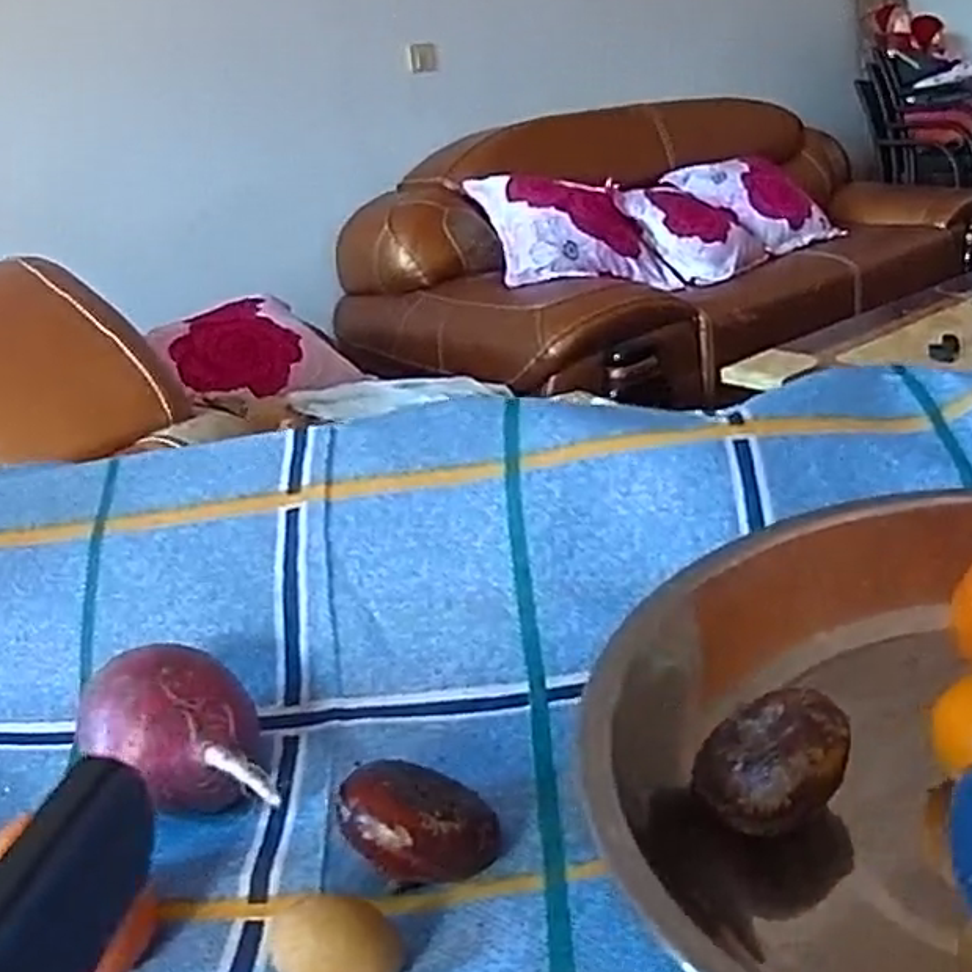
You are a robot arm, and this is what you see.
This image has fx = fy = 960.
Operator: If someone meant to list the purple passion fruit at 167,724 and the dark brown fruit at 418,820 from left to right but mistakenly went right to left, which would they name first, the dark brown fruit at 418,820 or the purple passion fruit at 167,724?
Robot: the dark brown fruit
Operator: Hauling the tan fruit at 336,950 over to the purple passion fruit at 167,724, which side of the tan fruit at 336,950 is the trailing side, right or left?
Robot: right
